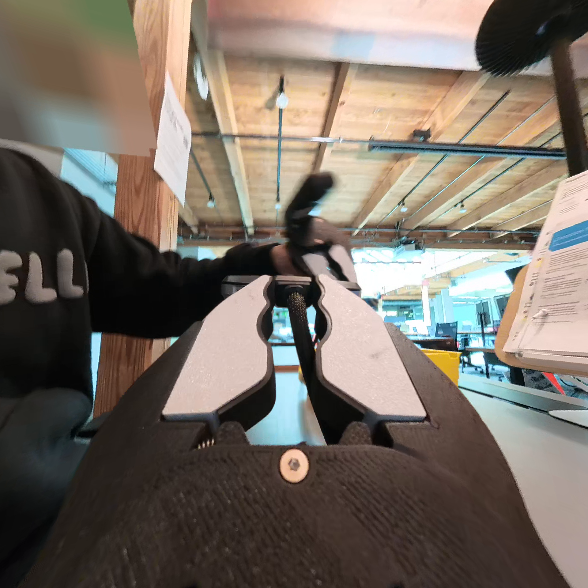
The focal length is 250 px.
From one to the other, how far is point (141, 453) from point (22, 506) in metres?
0.25

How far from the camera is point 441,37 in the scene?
4.892ft

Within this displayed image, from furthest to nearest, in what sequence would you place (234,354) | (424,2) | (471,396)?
(424,2)
(471,396)
(234,354)

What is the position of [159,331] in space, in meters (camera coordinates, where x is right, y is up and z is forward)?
(-0.241, -0.067, 0.440)

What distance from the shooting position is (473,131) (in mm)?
3234

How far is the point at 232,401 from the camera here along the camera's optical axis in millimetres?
66

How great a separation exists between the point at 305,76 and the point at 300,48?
127.5 cm

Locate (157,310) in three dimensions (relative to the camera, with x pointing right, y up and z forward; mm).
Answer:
(-235, -28, 425)

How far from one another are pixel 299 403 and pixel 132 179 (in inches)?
40.20

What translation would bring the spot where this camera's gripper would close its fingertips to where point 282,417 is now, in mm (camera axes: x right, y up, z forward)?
(-20, -225, 289)

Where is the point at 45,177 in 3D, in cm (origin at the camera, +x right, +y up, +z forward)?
(-30.6, 14.4, 30.3)

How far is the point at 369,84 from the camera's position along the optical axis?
2612mm

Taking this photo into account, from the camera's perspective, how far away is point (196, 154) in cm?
361.6

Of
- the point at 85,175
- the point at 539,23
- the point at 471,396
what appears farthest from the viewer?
the point at 85,175

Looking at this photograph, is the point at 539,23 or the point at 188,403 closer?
the point at 188,403

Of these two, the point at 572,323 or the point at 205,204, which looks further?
the point at 205,204

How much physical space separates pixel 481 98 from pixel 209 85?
2.97 metres

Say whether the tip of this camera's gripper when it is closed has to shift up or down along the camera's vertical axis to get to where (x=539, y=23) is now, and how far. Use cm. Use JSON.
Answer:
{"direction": "up", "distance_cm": 88.4}

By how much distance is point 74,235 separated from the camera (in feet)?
1.04

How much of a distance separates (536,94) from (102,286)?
4.42m

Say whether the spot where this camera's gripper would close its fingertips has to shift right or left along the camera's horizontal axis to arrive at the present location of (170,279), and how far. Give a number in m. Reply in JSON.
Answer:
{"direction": "left", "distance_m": 0.215}

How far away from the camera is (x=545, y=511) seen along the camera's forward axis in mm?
203

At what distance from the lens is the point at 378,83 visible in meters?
2.60

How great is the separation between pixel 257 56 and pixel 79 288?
118.82 inches

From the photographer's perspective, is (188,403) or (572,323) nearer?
(188,403)

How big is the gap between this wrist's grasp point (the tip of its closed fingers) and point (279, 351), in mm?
1493

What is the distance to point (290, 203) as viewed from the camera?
1.115 ft
